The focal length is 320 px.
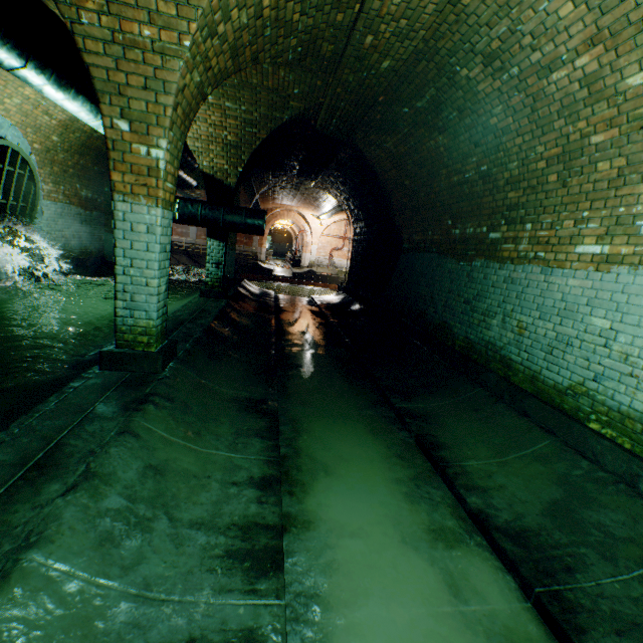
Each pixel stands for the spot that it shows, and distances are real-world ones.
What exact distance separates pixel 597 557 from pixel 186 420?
11.6ft

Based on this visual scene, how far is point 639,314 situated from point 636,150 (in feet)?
5.03

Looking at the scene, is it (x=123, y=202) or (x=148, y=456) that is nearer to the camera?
(x=148, y=456)

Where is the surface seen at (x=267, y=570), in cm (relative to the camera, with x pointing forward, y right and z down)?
(199, -33, 154)

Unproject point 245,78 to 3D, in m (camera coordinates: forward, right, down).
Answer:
(5.72, -1.35, -4.32)

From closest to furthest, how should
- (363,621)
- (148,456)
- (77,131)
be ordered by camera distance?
(363,621), (148,456), (77,131)

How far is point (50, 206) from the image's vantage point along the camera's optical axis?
353 inches

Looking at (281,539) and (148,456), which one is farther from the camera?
(148,456)

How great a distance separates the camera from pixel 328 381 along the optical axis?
5355 millimetres

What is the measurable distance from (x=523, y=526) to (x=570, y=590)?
50cm

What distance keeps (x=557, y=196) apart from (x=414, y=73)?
2729 mm

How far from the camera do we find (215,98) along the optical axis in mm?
6309

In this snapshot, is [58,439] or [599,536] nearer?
[58,439]

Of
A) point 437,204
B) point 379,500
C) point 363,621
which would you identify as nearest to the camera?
point 363,621

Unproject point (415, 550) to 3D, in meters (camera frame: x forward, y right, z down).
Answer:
(2.43, 0.71, 1.73)

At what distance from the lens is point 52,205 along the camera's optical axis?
9047mm

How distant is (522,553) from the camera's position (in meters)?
2.38

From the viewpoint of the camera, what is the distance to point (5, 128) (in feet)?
21.9

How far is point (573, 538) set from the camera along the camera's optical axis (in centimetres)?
252

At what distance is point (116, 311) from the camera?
350 centimetres

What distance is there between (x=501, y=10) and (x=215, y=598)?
18.0 ft

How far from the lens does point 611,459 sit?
118 inches

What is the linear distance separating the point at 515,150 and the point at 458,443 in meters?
3.89
